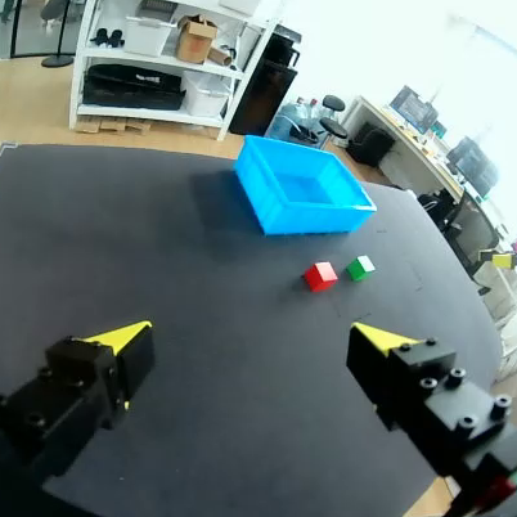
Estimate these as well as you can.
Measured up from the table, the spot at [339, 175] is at 0.05 meters.
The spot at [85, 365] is 0.18 meters above the table.
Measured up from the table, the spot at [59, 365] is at 0.17 meters.
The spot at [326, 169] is 0.04 meters above the table.
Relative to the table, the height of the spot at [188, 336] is 0.00 meters.
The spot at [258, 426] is 0.00 meters above the table.
